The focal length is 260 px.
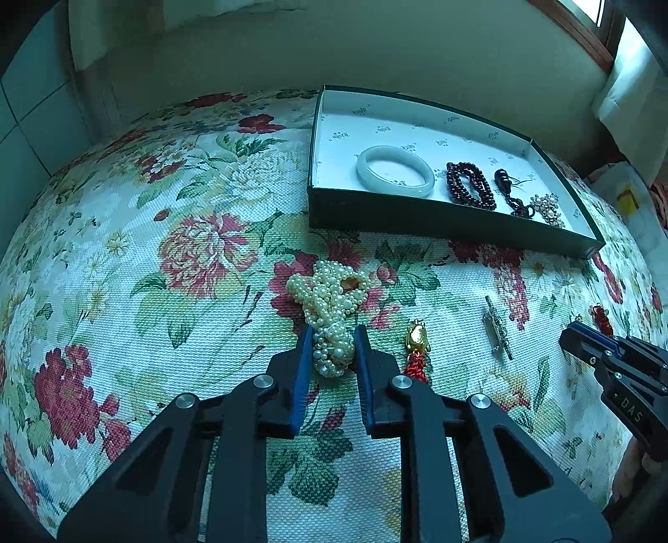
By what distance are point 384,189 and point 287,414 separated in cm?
17.1

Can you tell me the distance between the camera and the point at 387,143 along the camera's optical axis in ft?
0.802

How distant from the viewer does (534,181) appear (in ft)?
0.860

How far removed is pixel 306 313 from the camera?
0.133m

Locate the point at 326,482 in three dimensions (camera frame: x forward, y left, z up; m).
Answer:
(0.091, 0.004, -0.101)

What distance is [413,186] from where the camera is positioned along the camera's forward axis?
0.678 ft

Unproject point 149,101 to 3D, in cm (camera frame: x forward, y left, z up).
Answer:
(36.1, 40.2, 36.8)

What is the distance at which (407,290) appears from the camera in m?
0.153

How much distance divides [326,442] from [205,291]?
0.351ft

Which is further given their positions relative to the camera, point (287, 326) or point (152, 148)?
point (152, 148)

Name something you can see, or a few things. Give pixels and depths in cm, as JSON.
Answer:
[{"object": "table", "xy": [125, 293], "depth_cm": 13.1}, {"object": "pearls", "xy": [330, 309], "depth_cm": 13.1}]

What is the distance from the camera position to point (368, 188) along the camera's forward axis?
19.8cm

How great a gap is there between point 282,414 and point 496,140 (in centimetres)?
41.8

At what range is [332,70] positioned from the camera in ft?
1.264

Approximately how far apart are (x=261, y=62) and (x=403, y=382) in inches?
21.11

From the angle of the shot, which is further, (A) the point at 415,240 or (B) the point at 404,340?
(A) the point at 415,240

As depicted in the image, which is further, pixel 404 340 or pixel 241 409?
pixel 404 340

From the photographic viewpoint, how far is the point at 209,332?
127mm
